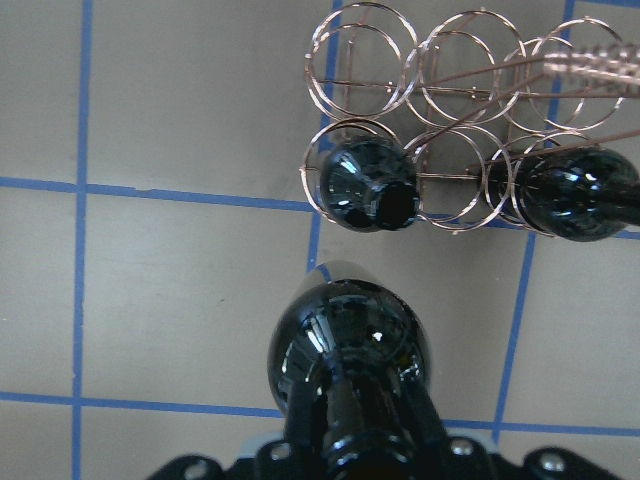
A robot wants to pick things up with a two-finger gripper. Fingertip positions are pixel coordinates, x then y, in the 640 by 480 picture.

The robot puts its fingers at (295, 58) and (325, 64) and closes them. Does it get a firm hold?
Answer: Yes

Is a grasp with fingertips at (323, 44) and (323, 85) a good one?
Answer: No

